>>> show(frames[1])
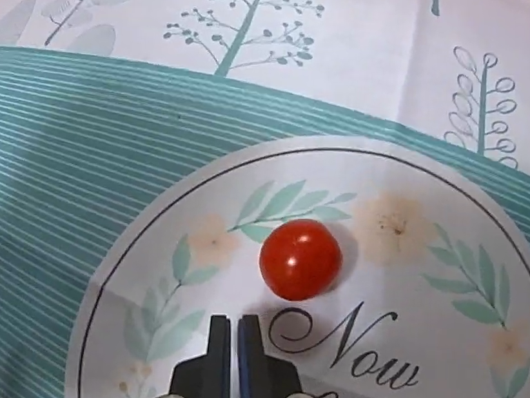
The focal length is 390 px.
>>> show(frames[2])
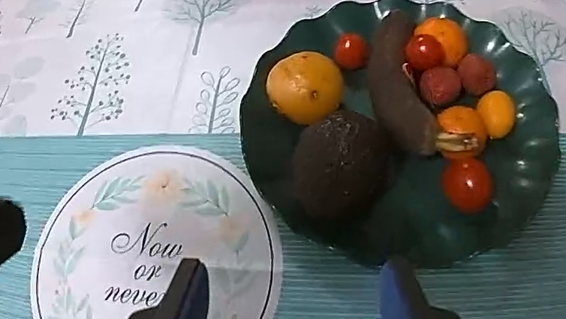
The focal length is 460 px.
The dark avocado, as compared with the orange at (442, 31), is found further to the left in the image.
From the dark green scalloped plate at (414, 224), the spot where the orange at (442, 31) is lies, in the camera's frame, 1.5 inches right, 5.6 inches up and 1.8 inches forward.
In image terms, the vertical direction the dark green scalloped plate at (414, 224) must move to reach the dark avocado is up.
